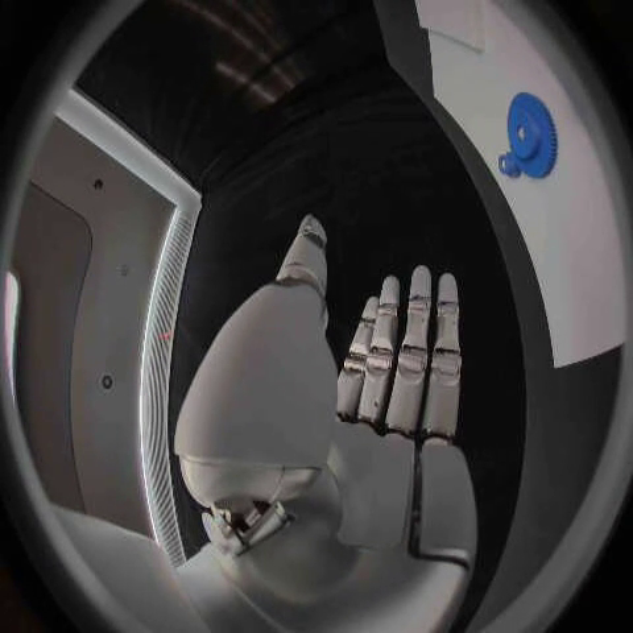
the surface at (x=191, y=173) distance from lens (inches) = 42.9
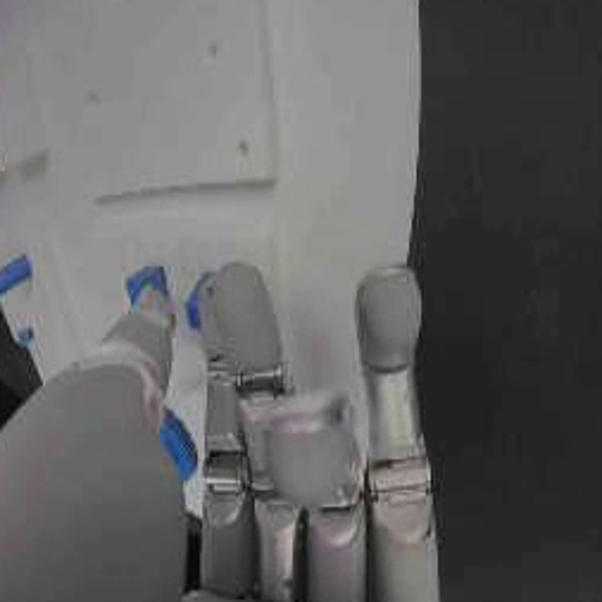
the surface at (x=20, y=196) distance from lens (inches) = 7.5
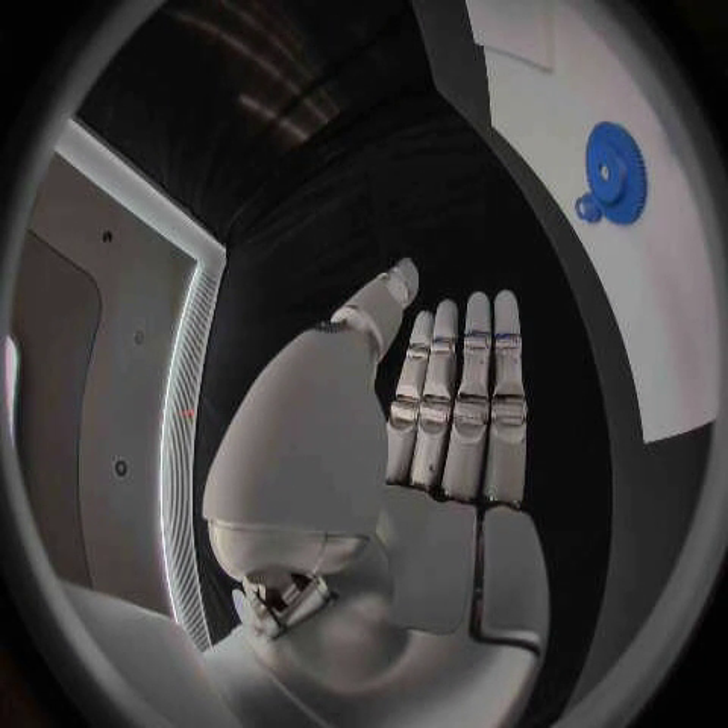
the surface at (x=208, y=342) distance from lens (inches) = 44.1
